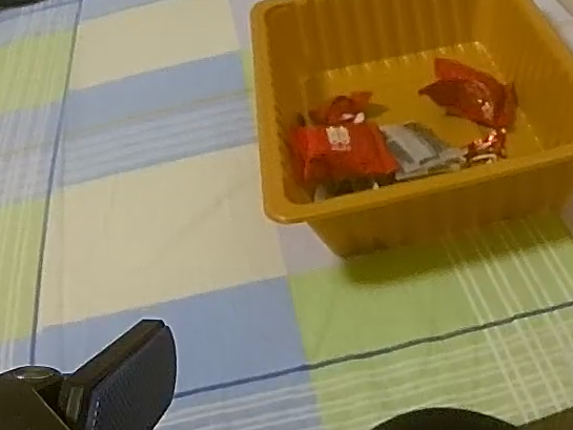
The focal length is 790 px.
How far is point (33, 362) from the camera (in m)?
0.454
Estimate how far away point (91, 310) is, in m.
0.481
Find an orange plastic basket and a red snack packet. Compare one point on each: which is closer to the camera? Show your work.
Orange plastic basket: pixel (375, 37), depth: about 65.5 cm
Red snack packet: pixel (469, 94), depth: about 57.1 cm
Compare the depths: 57.1 < 65.5
Closer to the camera: red snack packet
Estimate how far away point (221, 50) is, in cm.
72.0
